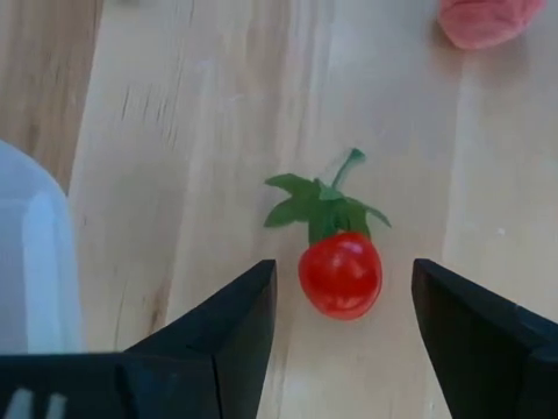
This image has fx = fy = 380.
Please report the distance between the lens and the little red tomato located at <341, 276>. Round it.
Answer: 11 cm
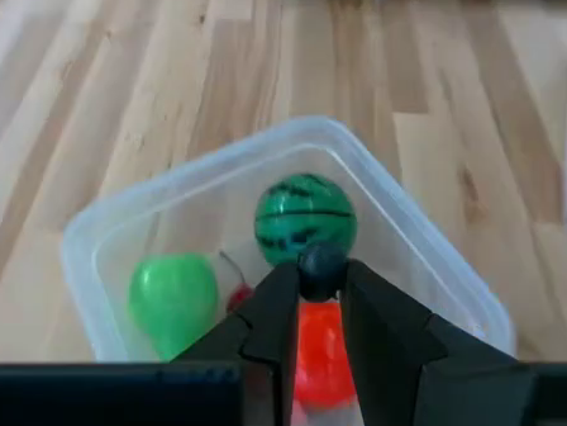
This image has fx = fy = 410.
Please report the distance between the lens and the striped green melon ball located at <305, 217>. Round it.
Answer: 22 cm
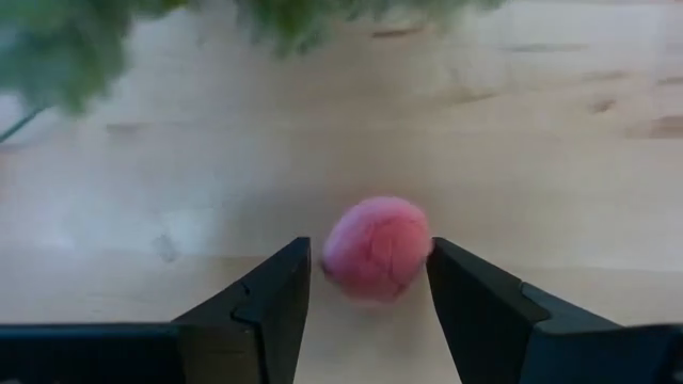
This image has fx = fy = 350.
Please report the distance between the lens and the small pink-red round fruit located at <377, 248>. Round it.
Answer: 10 cm
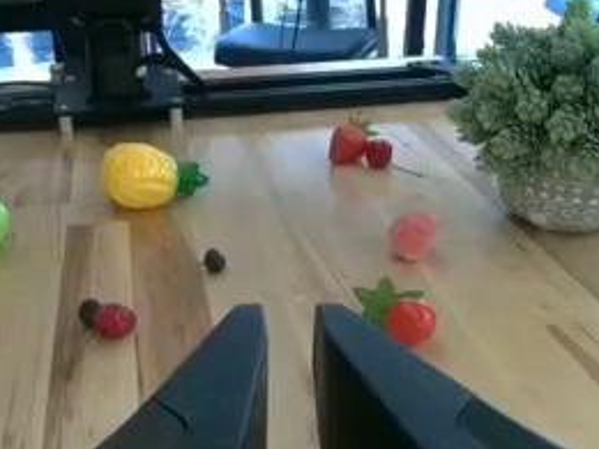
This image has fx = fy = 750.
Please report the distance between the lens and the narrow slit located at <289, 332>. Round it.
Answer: 42 cm
